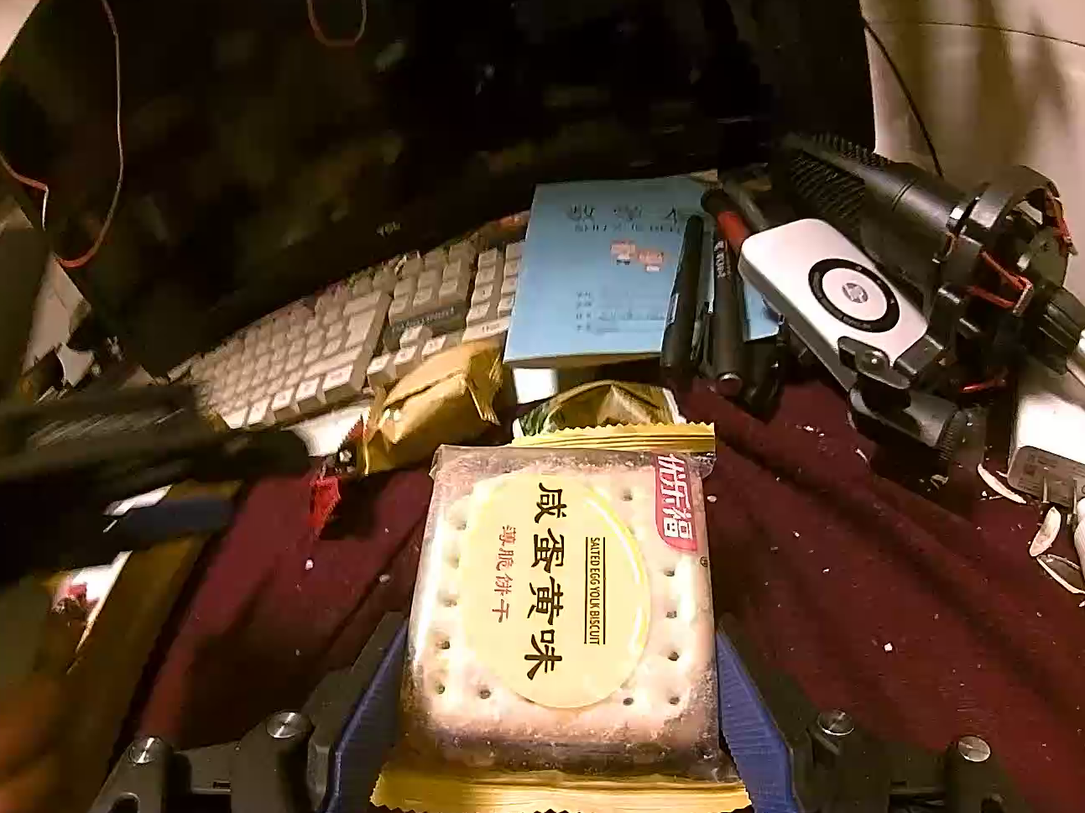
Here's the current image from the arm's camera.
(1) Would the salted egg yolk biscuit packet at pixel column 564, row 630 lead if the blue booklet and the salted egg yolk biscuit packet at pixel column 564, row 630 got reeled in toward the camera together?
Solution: Yes
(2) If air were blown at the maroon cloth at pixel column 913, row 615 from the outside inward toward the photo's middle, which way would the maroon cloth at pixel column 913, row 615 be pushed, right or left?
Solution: Left
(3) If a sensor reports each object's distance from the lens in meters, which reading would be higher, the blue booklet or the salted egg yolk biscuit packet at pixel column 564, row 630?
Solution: The blue booklet
